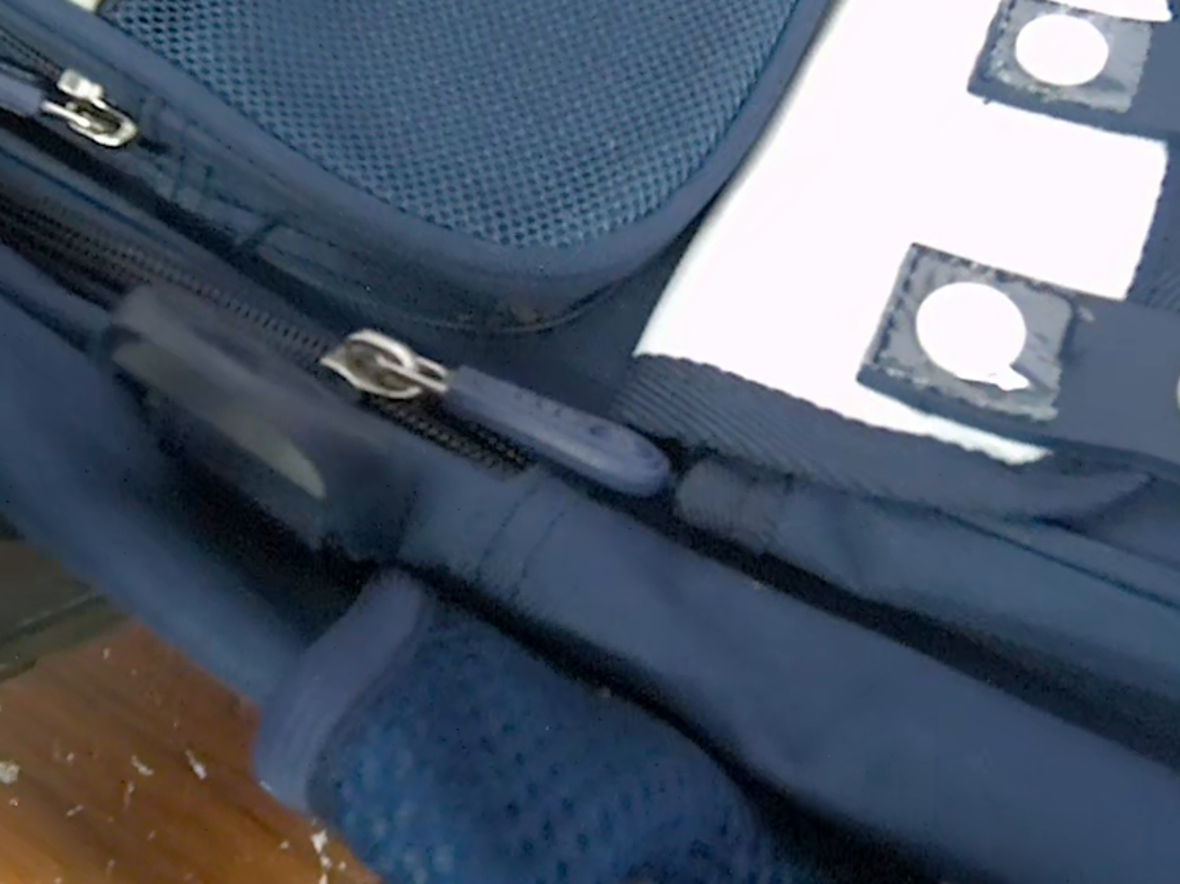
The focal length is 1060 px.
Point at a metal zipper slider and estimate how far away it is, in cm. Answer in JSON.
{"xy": [577, 442], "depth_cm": 13.4}
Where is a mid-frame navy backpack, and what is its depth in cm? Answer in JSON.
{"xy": [923, 173], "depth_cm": 15.7}
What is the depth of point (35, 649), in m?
0.133
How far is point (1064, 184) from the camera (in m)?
0.156
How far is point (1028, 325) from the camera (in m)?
0.142
